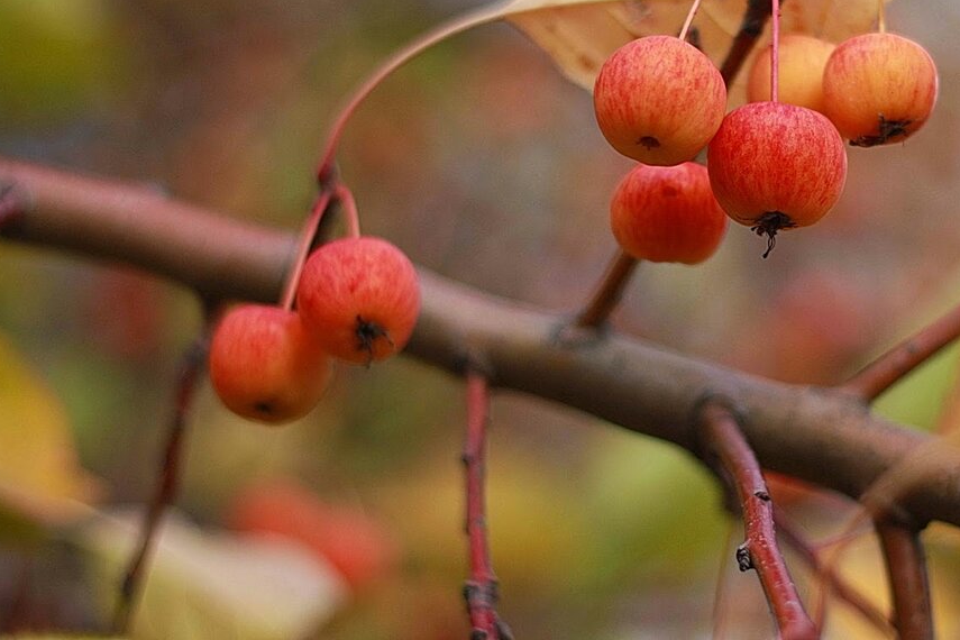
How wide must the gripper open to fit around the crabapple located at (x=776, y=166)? Around 0.7 inches, I'd say.
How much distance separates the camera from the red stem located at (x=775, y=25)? Estimated at 9.8 inches.
